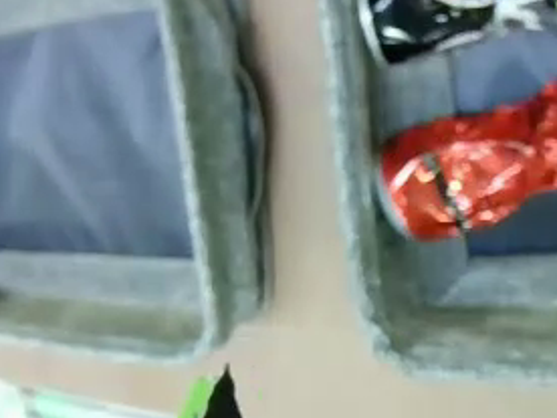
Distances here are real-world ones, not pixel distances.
The vector from the point at (87,299) to the point at (529,400) has a length of 29.9 cm.
Of the point at (432,168) and the point at (509,388), the one farther from the camera is the point at (509,388).
The scene depth at the point at (325,184) is 41.7 cm.
The real-world distance between the point at (521,314) and the point at (432,168) is approximately 9.9 cm.
The photo places the point at (521,314) at a depth of 36.3 cm.
Depth-wise, of the point at (87,299) and the point at (529,400), the nearer is the point at (529,400).
In camera coordinates, the point at (404,382) has a depth of 43.3 cm.
